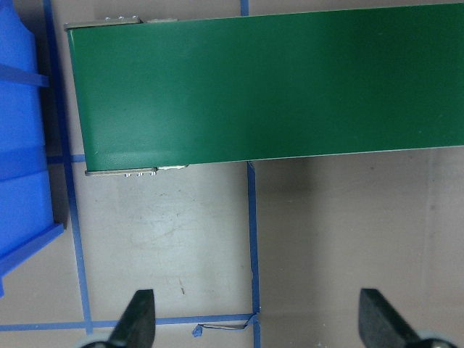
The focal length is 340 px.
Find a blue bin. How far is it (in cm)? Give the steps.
Location: (27, 228)
Edge pixels: (31, 33), (31, 255)
Size in the image = 255 - 33 = 222 px
True size ≈ 25.5 cm
Distance from the camera = focal length × true size / size in the image = 340 × 25.5 / 222 = 39.1 cm
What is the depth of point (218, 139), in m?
0.364
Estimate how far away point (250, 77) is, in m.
0.354
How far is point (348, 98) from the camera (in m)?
0.359
